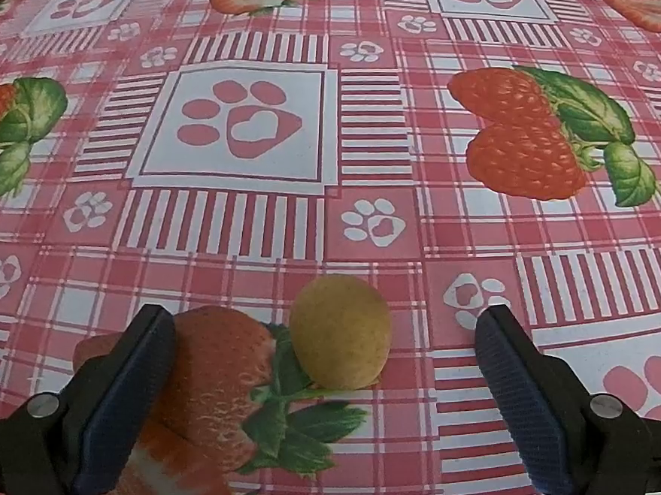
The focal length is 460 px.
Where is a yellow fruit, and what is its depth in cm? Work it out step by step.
Pixel: (338, 313)
Edges: (289, 332), (390, 332)
Apparent size = 390 - 289 = 101 px
Actual size ≈ 2.4 cm
Distance = focal length * actual size / apparent size = 460 * 2.4 / 101 = 10.9 cm
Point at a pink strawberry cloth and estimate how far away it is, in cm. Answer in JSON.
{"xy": [221, 158], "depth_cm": 16.2}
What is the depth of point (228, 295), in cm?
12.8
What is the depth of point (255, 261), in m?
0.135
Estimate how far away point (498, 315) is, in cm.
10.4
